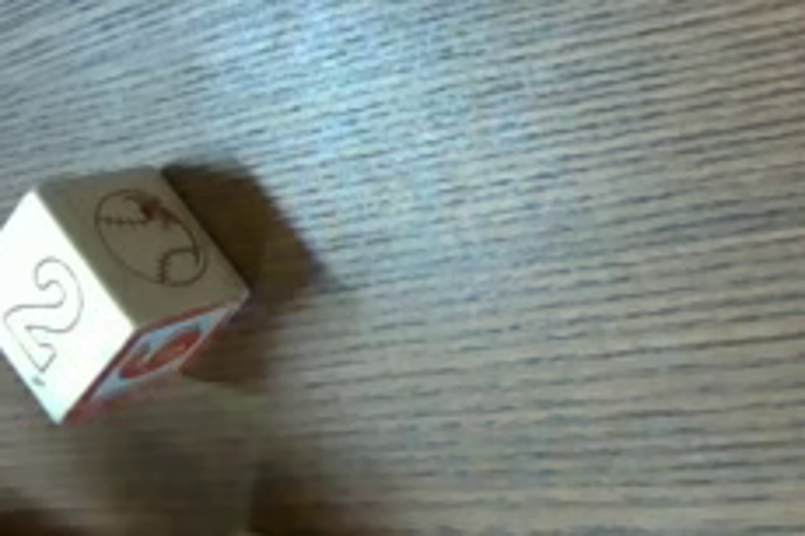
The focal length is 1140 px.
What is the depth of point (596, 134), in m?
0.172
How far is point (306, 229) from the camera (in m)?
0.199
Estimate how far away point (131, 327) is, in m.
0.181
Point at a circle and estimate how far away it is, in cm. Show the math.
Pixel: (148, 239)
Edges: (105, 195), (192, 282)
Size in the image = √((192 - 105)² + (282 - 195)²) = 123 px
True size ≈ 2.1 cm
Depth = focal length · true size / size in the image = 1140 · 2.1 / 123 = 19.5 cm
